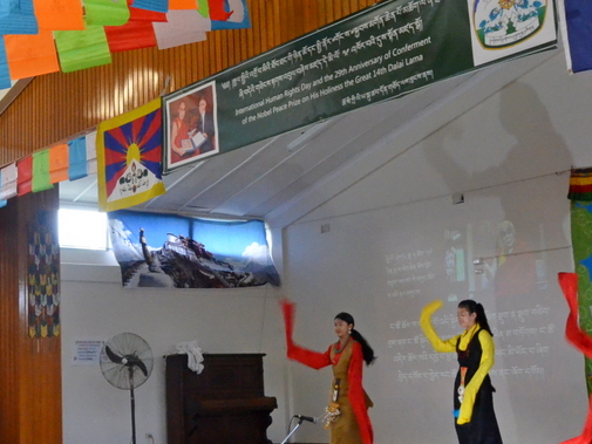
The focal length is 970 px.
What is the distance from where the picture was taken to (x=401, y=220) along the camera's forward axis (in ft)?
40.3

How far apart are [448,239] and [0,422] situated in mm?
5581

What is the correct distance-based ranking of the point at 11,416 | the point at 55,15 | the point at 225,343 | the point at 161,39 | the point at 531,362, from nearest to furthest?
1. the point at 55,15
2. the point at 161,39
3. the point at 11,416
4. the point at 531,362
5. the point at 225,343

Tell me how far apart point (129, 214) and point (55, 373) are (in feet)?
10.7

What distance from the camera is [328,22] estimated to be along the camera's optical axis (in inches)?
249

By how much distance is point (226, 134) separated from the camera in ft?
22.2

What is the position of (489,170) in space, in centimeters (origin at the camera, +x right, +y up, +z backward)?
(220, 60, -1142)

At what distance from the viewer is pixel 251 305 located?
13437 millimetres

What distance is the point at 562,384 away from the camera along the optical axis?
10629mm

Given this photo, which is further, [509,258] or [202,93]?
[509,258]

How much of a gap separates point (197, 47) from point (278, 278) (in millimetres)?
6617

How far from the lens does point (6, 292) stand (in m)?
9.60

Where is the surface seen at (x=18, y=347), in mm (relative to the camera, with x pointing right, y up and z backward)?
(-2712, -1227, -9250)

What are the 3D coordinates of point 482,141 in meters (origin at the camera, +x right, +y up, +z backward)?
(2.14, 0.94, -11.48)

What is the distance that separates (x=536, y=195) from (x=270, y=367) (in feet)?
14.5

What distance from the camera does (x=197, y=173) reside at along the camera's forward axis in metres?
11.6

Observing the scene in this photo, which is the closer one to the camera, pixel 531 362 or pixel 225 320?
pixel 531 362

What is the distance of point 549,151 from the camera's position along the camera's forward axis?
1095 cm

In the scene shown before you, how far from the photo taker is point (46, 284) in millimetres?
9440

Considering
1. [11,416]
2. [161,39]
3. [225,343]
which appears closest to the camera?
[161,39]

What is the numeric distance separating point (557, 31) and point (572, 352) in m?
6.23

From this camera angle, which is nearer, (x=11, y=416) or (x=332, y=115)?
(x=332, y=115)

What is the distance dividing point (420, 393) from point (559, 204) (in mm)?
2872
